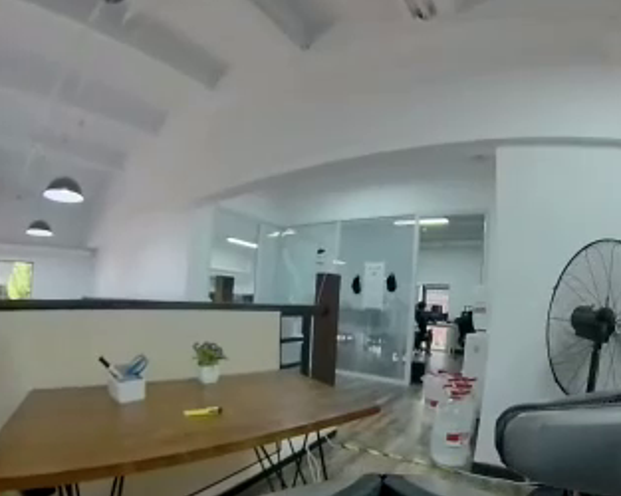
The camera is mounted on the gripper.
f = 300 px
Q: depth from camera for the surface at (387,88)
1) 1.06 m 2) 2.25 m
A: 2)
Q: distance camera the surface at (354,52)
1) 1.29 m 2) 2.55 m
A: 2)
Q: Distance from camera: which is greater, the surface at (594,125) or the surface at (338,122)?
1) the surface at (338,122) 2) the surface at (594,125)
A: 1)
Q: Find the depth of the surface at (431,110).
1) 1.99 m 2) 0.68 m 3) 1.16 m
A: 1)
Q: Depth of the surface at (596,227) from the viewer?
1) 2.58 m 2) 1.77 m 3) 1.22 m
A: 3)
